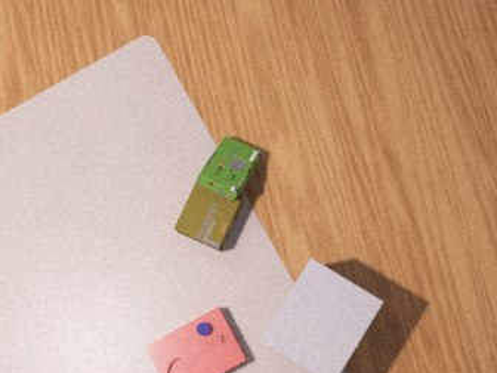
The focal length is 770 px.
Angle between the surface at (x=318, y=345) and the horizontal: 0°
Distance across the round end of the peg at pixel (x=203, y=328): 0.6 inches
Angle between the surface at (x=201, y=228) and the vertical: 90°
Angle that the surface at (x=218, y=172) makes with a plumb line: 61°
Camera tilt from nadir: 14°
